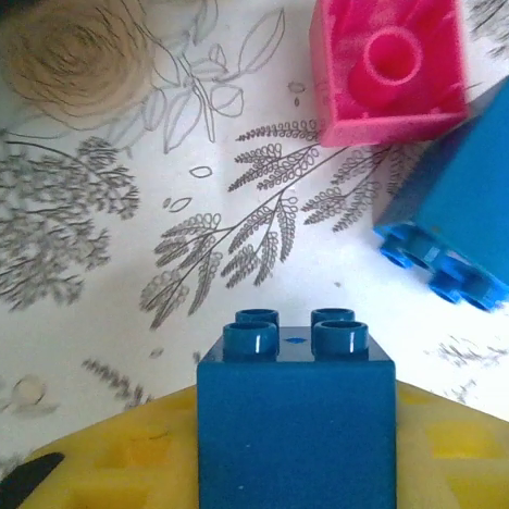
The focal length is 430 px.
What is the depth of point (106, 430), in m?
0.071
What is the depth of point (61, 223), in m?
0.110
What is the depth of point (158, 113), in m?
0.112
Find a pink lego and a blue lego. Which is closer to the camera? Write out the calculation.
Pink lego: pixel (386, 44), depth ~ 9.6 cm
Blue lego: pixel (315, 448), depth ~ 6.6 cm
Comparison: 6.6 < 9.6
Answer: blue lego
